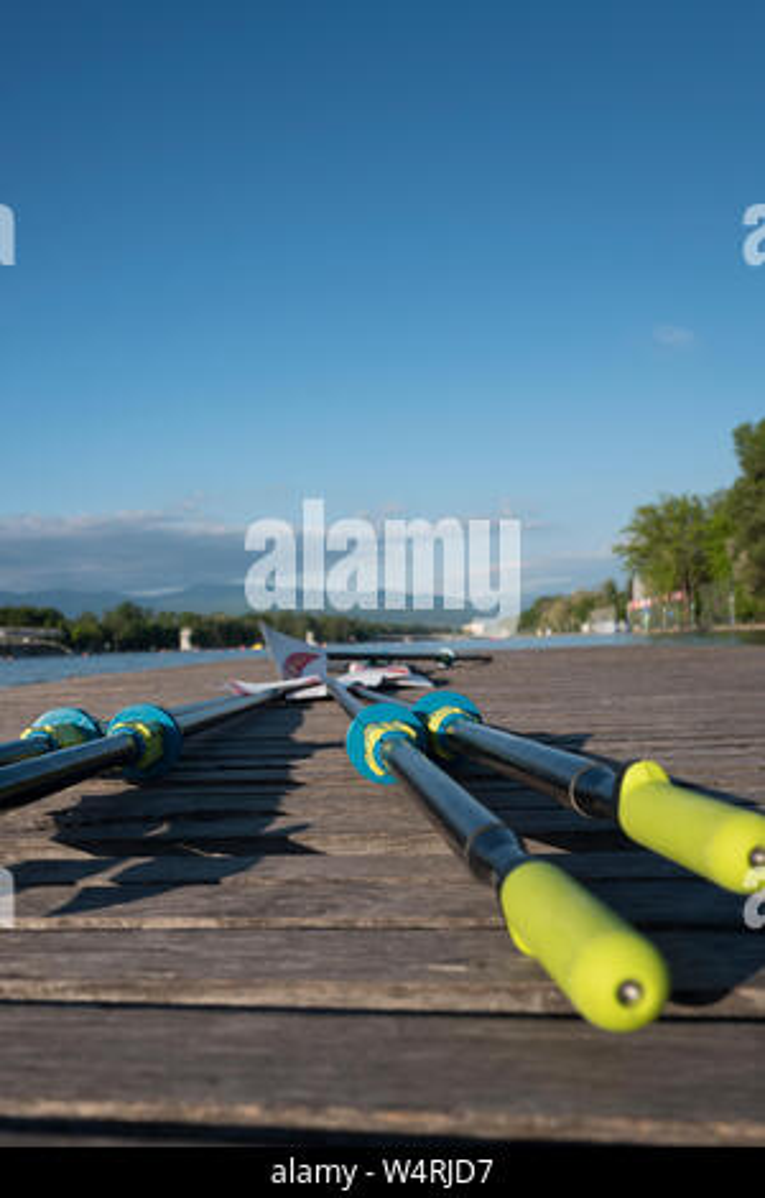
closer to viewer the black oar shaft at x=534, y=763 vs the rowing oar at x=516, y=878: The rowing oar.
